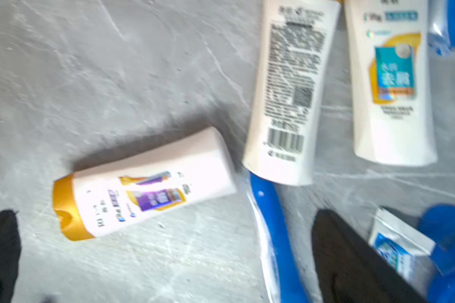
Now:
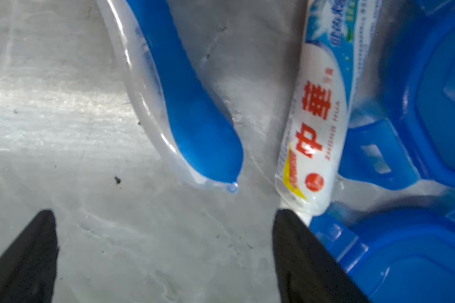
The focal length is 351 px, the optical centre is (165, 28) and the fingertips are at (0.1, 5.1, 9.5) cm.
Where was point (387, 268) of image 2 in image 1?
out of view
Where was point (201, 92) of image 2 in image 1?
[300, 288]
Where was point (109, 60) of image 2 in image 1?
[245, 259]
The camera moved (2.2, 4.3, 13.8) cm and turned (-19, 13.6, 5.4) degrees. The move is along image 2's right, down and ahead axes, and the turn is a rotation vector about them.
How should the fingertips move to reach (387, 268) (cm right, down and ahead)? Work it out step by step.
In image 1: out of view, so can't triangulate
Depth ≈ 14.9 cm
Right of the camera ≈ 9.5 cm
Down from the camera ≈ 9.5 cm
Offset = (right, down, depth) − fingertips = (9.5, 9.5, 14.9) − (0.1, 5.1, 9.5) = (9.4, 4.4, 5.4) cm
Between the fingers? no
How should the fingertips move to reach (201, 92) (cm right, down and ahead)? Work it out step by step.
In image 1: (300, 288)
Lens distortion: small, but non-square pixels can throw off triangulation
Depth ≈ 12.1 cm
Right of the camera ≈ 1.2 cm
Down from the camera ≈ 2.0 cm
Offset = (right, down, depth) − fingertips = (1.2, 2.0, 12.1) − (0.1, 5.1, 9.5) = (1.1, -3.1, 2.6) cm
Between the fingers? no
